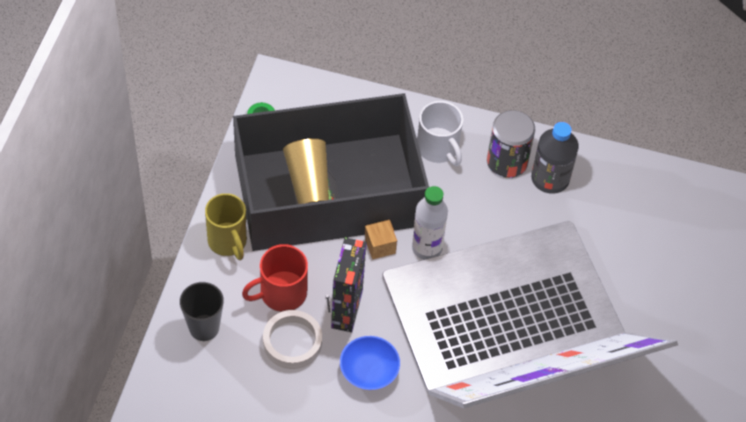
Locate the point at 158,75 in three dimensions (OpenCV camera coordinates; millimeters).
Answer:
(-542, -344, 4026)

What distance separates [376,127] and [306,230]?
0.25m

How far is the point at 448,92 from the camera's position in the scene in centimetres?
403.5

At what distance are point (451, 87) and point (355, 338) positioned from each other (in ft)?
5.13

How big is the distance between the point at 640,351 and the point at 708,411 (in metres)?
0.24

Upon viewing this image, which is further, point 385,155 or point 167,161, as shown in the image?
point 167,161

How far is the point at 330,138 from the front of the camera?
110.56 inches

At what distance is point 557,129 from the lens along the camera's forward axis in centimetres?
268.4

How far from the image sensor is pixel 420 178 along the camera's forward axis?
268.0cm

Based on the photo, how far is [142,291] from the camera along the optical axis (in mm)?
3688

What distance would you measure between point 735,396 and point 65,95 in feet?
4.12

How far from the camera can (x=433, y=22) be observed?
415.7 centimetres

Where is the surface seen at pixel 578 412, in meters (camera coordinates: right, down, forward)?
(0.331, 0.326, 2.564)

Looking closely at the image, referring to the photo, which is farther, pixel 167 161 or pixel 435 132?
pixel 167 161

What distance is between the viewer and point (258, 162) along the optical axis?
9.173 ft

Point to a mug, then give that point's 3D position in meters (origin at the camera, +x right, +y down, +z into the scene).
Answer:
[226,225], at (-0.251, 0.025, 2.722)

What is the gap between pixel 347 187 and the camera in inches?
109.26
